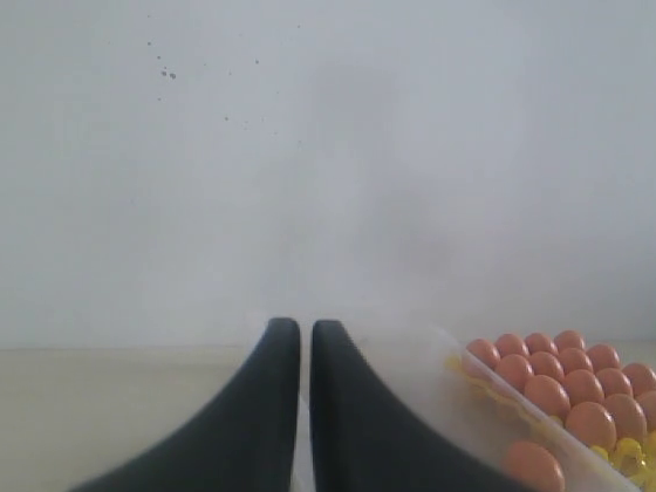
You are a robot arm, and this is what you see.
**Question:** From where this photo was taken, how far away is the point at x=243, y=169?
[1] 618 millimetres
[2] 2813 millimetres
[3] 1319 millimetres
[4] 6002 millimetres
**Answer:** 1

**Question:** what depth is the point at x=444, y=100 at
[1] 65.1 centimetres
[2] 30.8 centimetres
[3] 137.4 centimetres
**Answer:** 1

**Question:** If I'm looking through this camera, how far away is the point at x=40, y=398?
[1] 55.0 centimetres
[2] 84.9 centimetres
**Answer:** 1

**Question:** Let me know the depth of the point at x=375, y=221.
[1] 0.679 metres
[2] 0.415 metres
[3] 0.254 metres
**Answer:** 1

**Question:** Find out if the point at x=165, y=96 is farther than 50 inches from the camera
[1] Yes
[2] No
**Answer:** 2

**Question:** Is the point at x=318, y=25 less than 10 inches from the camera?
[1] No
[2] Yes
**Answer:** 1

